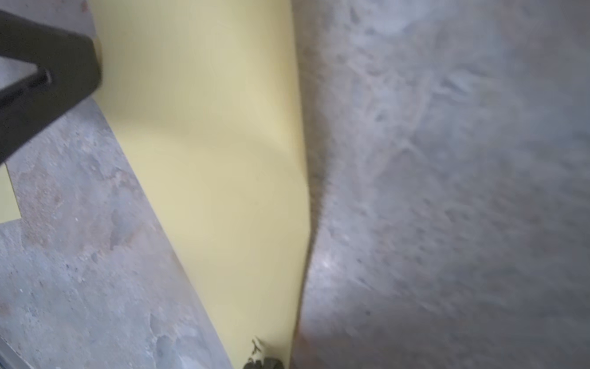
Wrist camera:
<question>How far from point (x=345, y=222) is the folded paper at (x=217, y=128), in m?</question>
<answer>0.044</answer>
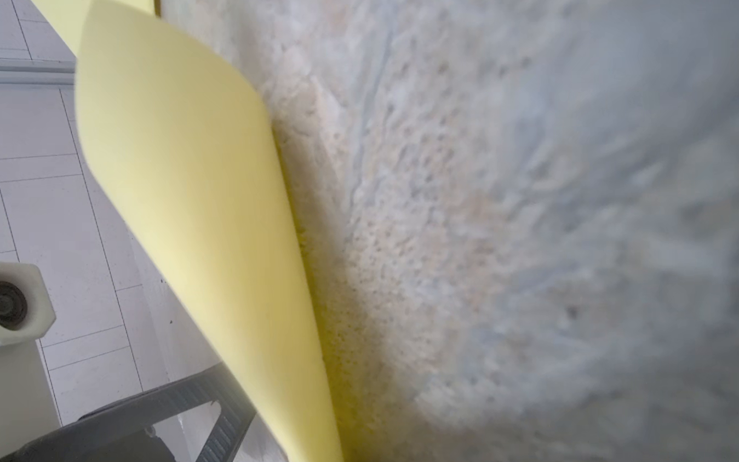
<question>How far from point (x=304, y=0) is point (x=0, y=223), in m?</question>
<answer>0.830</answer>
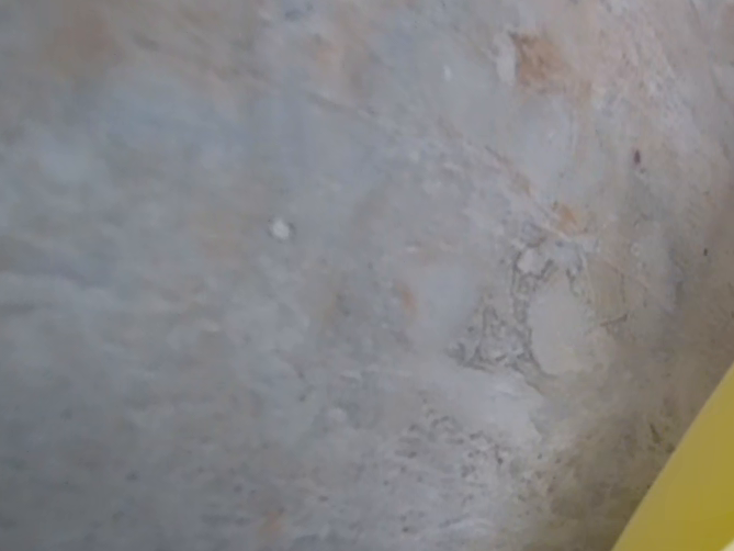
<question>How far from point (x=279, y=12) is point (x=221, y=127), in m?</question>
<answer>0.012</answer>
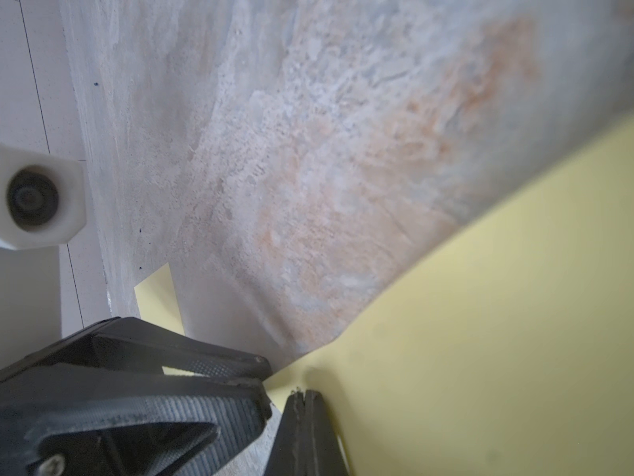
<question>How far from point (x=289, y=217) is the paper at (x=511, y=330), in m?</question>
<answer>0.067</answer>
